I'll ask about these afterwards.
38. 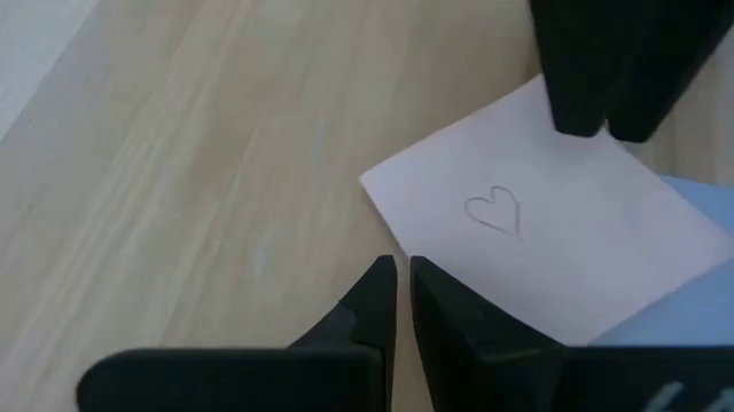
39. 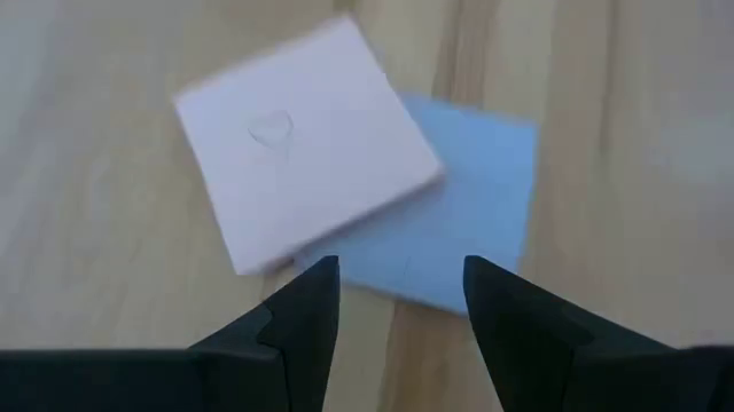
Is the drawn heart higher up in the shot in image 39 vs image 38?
yes
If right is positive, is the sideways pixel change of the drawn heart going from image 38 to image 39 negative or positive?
negative
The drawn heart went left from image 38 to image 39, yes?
yes
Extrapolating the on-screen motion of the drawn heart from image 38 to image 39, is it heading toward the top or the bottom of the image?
the top
